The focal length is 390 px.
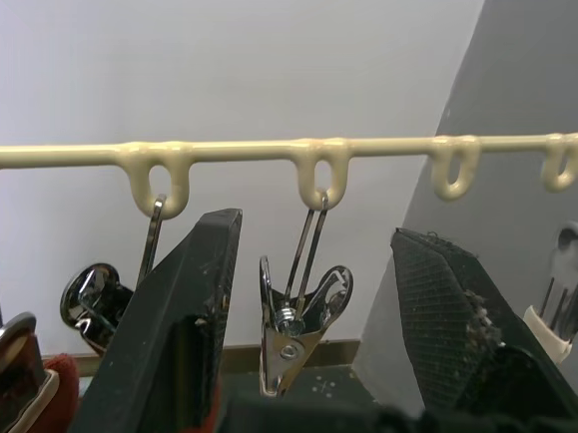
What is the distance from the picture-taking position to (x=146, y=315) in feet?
0.21

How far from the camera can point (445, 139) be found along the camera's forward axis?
0.467 ft

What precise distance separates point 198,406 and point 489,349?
1.95 inches

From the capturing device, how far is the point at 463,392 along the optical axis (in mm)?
67

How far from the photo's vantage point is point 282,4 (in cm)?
53.1

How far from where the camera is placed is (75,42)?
491 millimetres

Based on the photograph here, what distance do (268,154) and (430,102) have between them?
64.3cm

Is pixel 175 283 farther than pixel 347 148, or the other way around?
pixel 347 148

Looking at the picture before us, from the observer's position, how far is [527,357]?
2.38 inches

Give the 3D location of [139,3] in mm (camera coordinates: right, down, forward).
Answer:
(-190, -270, 487)

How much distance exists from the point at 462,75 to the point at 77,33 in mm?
588

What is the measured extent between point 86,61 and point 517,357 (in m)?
0.58

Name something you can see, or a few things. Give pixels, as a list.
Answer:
- empty clip (296, 318)

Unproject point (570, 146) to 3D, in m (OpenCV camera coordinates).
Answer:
(0.107, -0.027, 0.146)

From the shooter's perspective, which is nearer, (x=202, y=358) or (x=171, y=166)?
(x=202, y=358)

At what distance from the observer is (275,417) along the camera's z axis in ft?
0.14

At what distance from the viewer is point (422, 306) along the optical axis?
0.08 meters

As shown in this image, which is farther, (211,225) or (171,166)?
(171,166)
